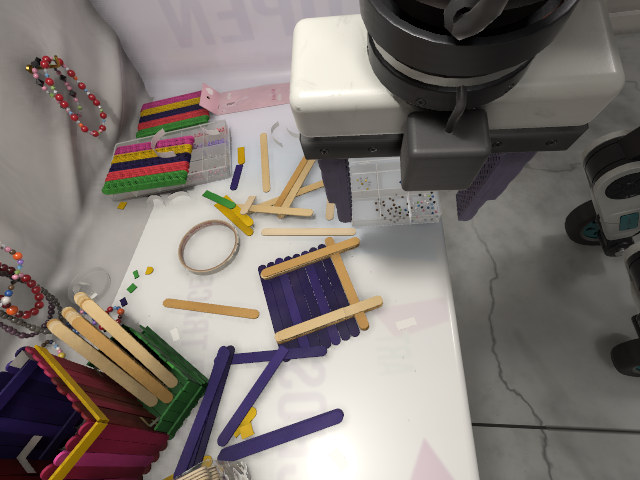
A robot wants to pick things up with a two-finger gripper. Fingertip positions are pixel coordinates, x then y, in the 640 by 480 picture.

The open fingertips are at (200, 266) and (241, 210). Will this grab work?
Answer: No

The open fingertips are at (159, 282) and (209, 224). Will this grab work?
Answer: No

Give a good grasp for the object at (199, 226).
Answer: [[198, 222], [224, 274]]

